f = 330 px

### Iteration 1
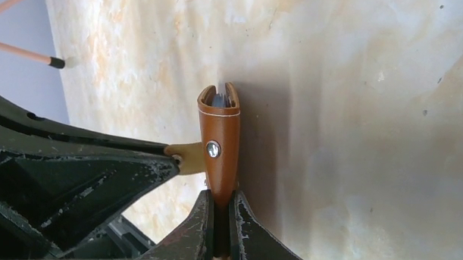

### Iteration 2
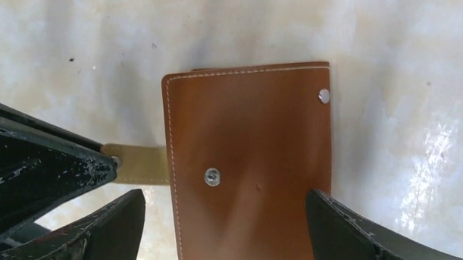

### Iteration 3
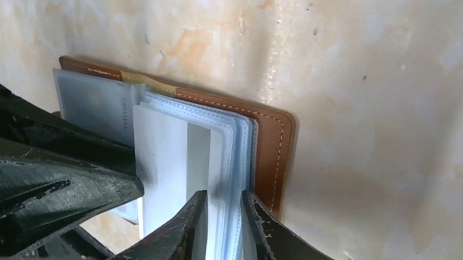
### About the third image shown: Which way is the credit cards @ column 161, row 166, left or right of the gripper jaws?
Left, I think.

